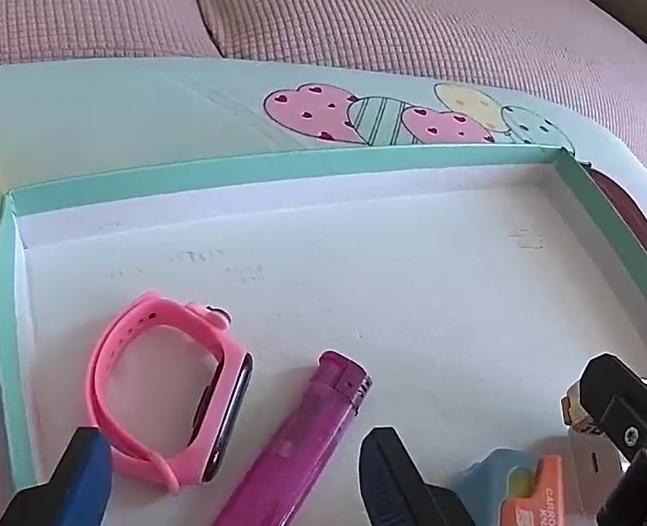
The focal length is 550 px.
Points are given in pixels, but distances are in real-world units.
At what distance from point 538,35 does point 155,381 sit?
544 millimetres

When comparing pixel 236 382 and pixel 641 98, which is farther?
pixel 641 98

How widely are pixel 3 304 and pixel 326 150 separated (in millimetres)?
140

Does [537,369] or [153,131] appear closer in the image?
[537,369]

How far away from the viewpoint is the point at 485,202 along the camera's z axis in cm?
28.1

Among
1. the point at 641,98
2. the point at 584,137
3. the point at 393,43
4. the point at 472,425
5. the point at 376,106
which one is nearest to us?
the point at 472,425

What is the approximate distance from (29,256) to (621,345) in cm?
27.5

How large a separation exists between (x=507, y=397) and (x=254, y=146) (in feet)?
0.537

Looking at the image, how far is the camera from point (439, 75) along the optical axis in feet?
1.407

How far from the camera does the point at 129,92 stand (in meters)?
0.270

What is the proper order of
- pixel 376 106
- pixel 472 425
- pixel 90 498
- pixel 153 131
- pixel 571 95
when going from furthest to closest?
pixel 571 95, pixel 376 106, pixel 153 131, pixel 472 425, pixel 90 498

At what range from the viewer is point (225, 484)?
0.156 m

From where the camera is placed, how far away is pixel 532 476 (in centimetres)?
16.5

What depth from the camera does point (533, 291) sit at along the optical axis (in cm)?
25.0

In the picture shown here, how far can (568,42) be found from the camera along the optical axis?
1.823 feet

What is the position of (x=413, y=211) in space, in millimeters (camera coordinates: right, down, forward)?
(43, -25, 259)

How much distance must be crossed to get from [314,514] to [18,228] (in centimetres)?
14.7

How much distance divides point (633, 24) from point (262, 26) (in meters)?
0.731

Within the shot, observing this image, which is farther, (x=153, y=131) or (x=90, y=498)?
(x=153, y=131)

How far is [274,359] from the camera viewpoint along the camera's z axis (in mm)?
189

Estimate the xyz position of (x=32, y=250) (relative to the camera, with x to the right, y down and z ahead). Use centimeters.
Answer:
(-11.1, -0.6, 18.9)

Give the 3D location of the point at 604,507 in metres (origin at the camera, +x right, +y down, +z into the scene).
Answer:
(0.063, 0.051, 0.099)

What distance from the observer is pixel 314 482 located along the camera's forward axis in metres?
0.159
